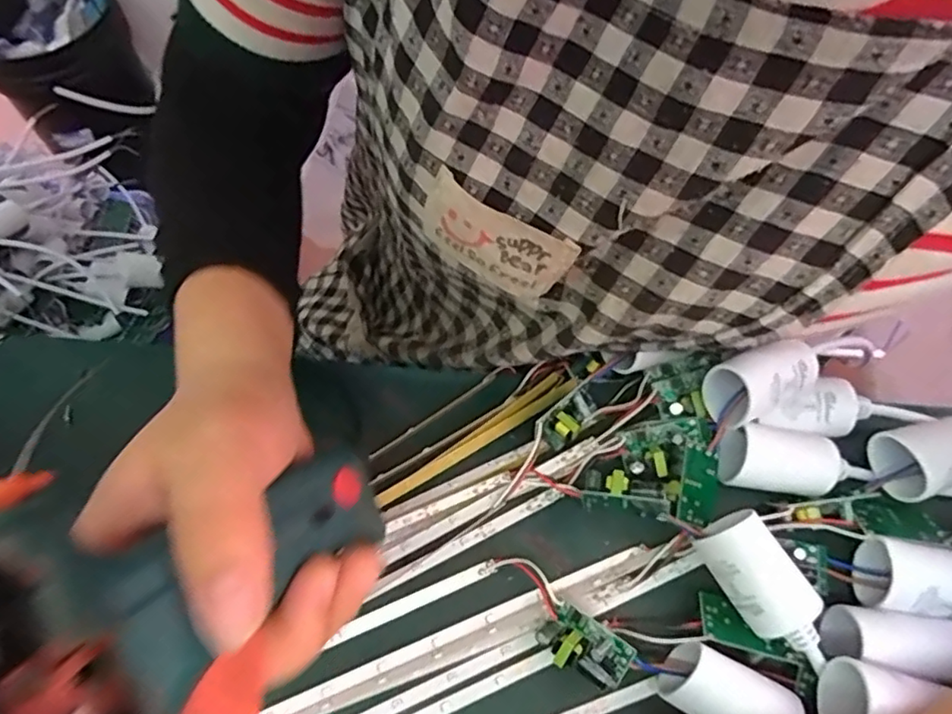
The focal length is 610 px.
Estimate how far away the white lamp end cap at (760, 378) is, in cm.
26.5
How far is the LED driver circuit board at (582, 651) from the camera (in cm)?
24.6
